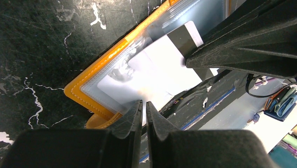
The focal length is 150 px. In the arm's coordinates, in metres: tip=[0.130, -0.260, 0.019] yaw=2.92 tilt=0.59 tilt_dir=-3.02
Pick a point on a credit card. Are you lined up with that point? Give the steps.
Credit card: at (164, 66)
Spot straight below the gripper: (138, 97)
Offset right in the image ≈ 0.020 m
Offset up in the image ≈ 0.037 m
Image right, in the arm's axes = (cos(yaw), sin(yaw)) = (cos(2.92), sin(2.92)) = (-0.976, 0.220)
Image up, in the arm's axes = (-sin(yaw), cos(yaw)) = (-0.220, -0.976)
Move = offset right × image right + offset up × image up = 0.020 × (-0.976, 0.220) + 0.037 × (-0.220, -0.976) = (-0.028, -0.032) m
Target = tip + move = (0.130, -0.260) + (-0.028, -0.032) = (0.102, -0.292) m
Distance to move = √((-0.028)² + (-0.032)²) = 0.043 m
Lined up (within 0.02 m)? 0.043 ≥ 0.02, so no
